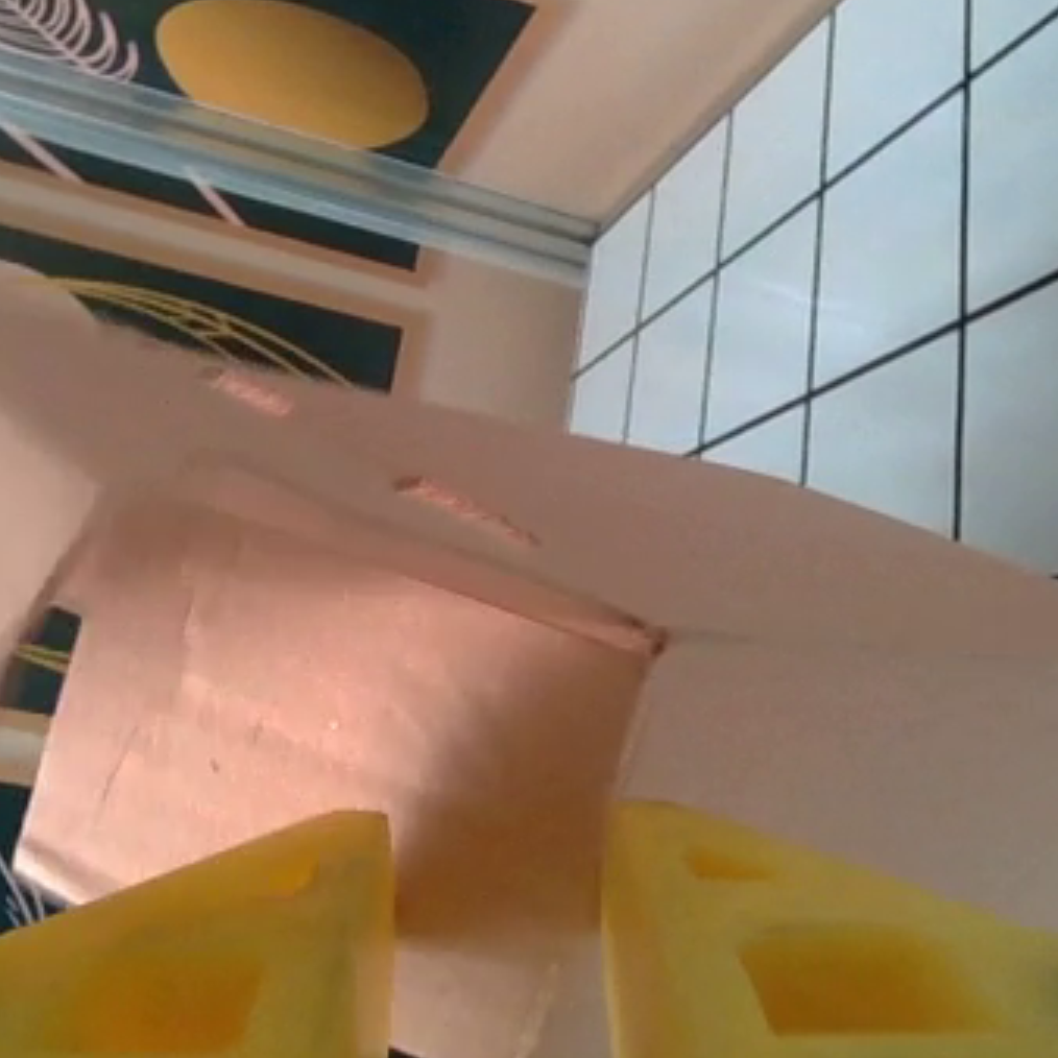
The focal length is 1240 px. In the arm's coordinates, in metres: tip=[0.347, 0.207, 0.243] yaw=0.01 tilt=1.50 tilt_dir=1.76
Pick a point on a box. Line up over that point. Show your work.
Box: at (377, 715)
Where the gripper would land: right of the image
Error right in the image ≈ -0.001 m
Error up in the image ≈ 0.013 m
Image right, in the arm's axes = (cos(yaw), sin(yaw)) = (cos(0.01), sin(0.01)) = (1.000, 0.010)
Image up, in the arm's axes = (-sin(yaw), cos(yaw)) = (-0.010, 1.000)
Move = error right × image right + error up × image up = -0.001 × (1.000, 0.010) + 0.013 × (-0.010, 1.000) = (-0.001, 0.013) m
Target = tip + move = (0.347, 0.207) + (-0.001, 0.013) = (0.346, 0.220) m
Distance to move = √((-0.001)² + 0.013²) = 0.013 m
Lined up already (within 0.02 m)? 0.013 < 0.02, so yes
